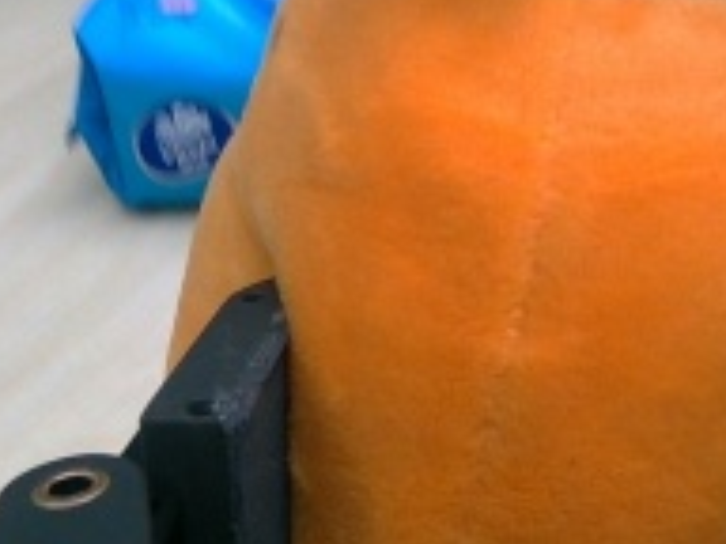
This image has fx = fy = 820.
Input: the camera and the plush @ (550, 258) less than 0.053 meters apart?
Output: nope
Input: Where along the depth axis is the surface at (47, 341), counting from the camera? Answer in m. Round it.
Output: 0.26 meters
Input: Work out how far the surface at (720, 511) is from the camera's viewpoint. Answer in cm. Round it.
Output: 7 centimeters
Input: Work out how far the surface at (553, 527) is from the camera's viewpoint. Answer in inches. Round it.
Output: 3 inches
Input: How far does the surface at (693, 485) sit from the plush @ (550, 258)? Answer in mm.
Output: 24 millimeters
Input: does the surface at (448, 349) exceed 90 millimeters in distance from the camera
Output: nope
